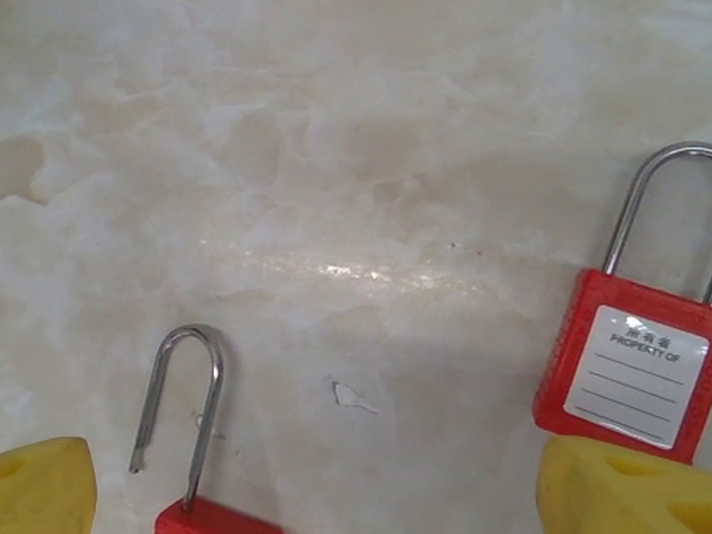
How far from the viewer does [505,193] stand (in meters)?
0.192

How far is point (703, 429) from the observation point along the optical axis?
0.534 feet

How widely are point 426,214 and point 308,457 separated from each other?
0.089m

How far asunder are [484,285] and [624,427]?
0.178 feet

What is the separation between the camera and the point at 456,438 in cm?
19.6

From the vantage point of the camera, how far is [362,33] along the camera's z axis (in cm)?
20.1

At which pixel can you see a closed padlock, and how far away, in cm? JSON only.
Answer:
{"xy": [638, 368], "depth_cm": 16.5}

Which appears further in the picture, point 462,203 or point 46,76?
point 46,76

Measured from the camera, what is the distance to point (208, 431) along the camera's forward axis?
211 mm

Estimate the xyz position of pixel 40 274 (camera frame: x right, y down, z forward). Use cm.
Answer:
(-12.2, 0.3, 22.9)

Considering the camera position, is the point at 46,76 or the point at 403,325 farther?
the point at 46,76

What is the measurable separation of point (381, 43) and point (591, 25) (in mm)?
64

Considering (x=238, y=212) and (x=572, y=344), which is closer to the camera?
(x=572, y=344)

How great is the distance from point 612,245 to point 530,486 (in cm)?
7.5

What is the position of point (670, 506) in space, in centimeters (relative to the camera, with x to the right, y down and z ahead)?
(3.6, 2.7, 7.4)

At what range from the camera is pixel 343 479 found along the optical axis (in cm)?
20.4

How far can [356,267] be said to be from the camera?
0.663ft

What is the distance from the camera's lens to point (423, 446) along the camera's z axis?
19.8 cm
